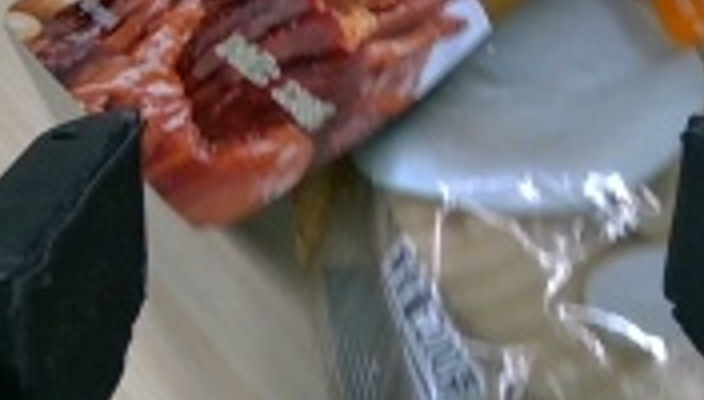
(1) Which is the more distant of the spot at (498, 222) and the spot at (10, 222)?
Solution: spot at (498, 222)
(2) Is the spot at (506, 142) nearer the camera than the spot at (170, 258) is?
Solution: yes
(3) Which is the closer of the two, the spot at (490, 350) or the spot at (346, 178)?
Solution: spot at (490, 350)
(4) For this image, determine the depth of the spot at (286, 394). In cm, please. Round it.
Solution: 20
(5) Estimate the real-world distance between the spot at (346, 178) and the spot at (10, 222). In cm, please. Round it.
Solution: 12
